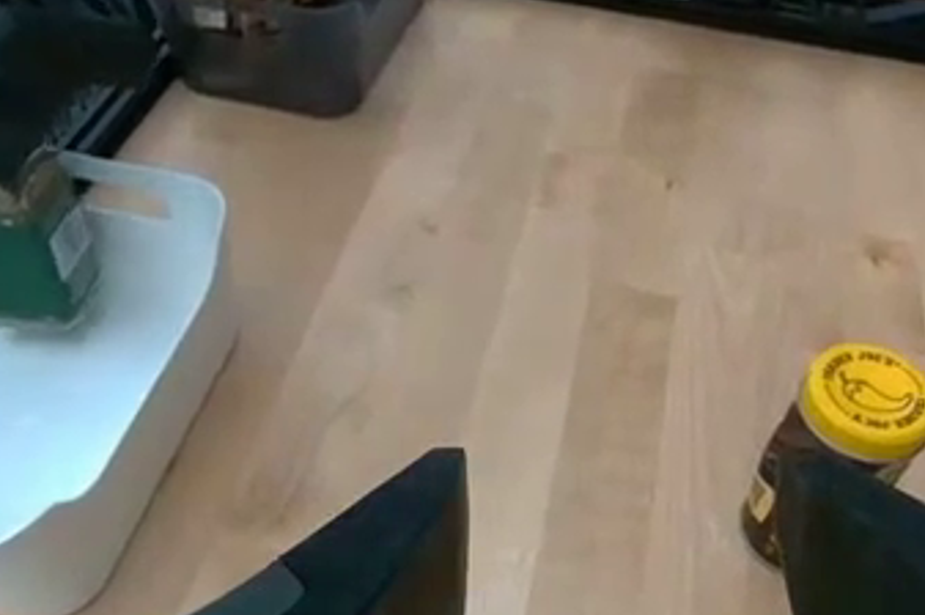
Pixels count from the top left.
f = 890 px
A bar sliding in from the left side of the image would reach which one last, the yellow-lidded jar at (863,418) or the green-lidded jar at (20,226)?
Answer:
the yellow-lidded jar
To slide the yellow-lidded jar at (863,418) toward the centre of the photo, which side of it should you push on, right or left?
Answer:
right
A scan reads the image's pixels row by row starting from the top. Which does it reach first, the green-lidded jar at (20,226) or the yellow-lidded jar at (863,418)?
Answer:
the green-lidded jar
